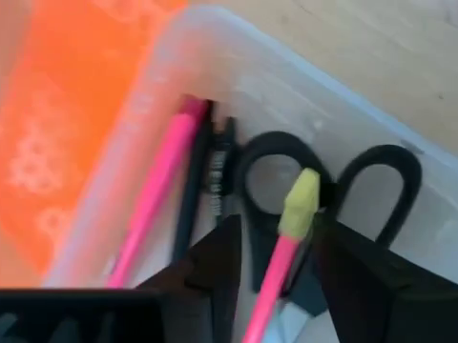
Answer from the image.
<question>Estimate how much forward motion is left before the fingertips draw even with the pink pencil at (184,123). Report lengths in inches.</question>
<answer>1.5in.</answer>
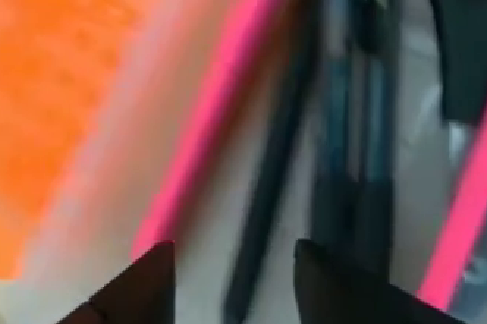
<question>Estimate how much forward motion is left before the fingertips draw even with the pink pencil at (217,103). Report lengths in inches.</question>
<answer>1.9in.</answer>
